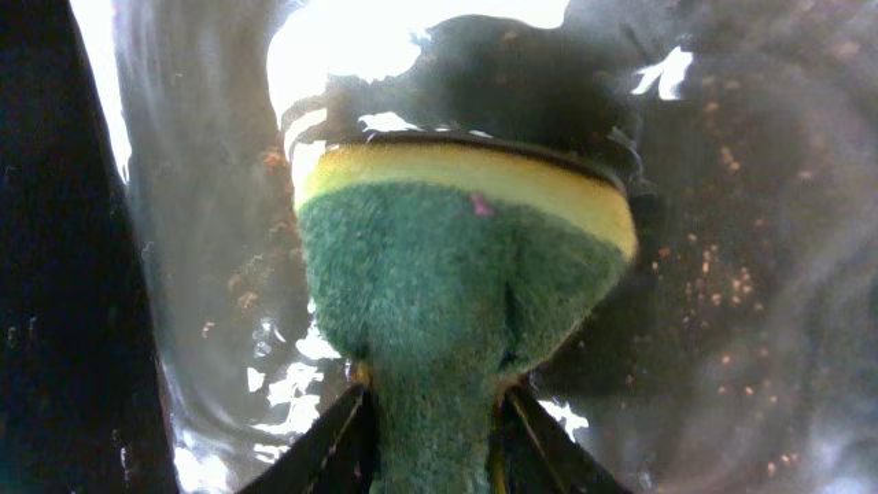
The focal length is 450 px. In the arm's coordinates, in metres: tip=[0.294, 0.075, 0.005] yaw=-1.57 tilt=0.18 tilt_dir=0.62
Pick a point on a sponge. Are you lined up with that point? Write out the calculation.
Sponge: pixel (453, 261)
Where the gripper would land: (434, 408)
Error right in the image ≈ 0.004 m
Error up in the image ≈ 0.033 m
Image right, in the arm's axes = (cos(yaw), sin(yaw)) = (cos(-1.57), sin(-1.57)) = (0.001, -1.000)
Image up, in the arm's axes = (-sin(yaw), cos(yaw)) = (1.000, 0.001)
Move = error right × image right + error up × image up = 0.004 × (0.001, -1.000) + 0.033 × (1.000, 0.001) = (0.033, -0.004) m
Target = tip + move = (0.294, 0.075) + (0.033, -0.004) = (0.327, 0.071) m
Distance to move = √(0.033² + (-0.004)²) = 0.033 m
Lined up (within 0.02 m)? 0.033 ≥ 0.02, so no
